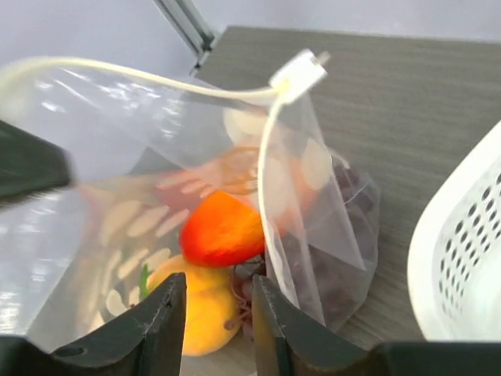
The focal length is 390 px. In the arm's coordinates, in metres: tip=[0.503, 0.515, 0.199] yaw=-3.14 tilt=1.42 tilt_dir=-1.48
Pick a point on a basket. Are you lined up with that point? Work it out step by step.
Basket: pixel (486, 250)
Spot straight below the gripper: (338, 365)
Offset right in the picture: about 0.107 m
Offset up in the picture: about 0.056 m
Picture right, in the arm's axes = (cos(yaw), sin(yaw)) = (cos(-3.14), sin(-3.14)) = (-1.000, -0.002)
Picture up, in the arm's axes = (-sin(yaw), cos(yaw)) = (0.002, -1.000)
Move = offset right * picture right + offset up * picture up = 0.107 * (-1.000, -0.002) + 0.056 * (0.002, -1.000) = (-0.107, -0.056) m
Goal = tip + move = (0.503, 0.515) + (-0.107, -0.056) = (0.396, 0.459) m
Distance to move = sqrt((-0.107)^2 + (-0.056)^2) = 0.121 m
Lined up (within 0.02 m)? 0.121 >= 0.02, so no
